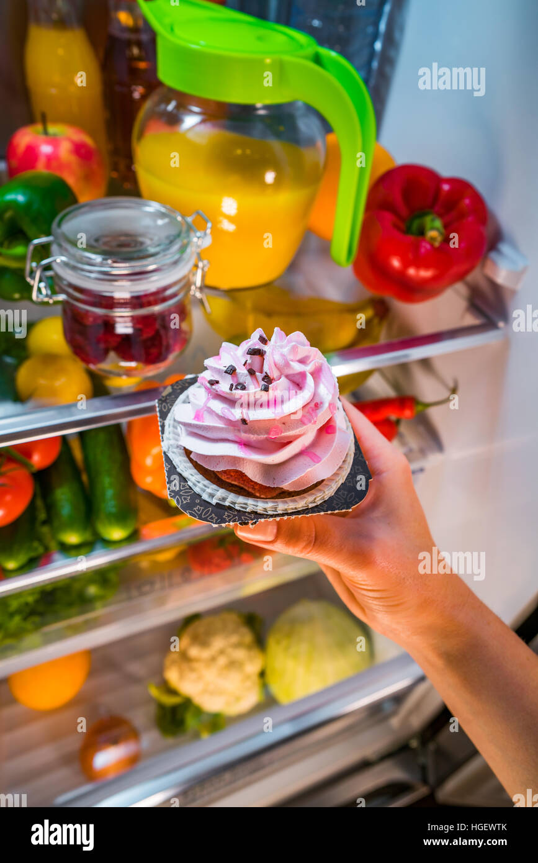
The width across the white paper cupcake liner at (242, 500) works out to eighty-four millimetres.
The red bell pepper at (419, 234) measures eighty-nine millimetres across.
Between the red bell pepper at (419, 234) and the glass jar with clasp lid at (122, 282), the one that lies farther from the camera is the red bell pepper.
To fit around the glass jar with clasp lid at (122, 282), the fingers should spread ninety-nine millimetres.
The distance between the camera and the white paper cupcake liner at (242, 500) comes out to four hundred twenty-two millimetres.
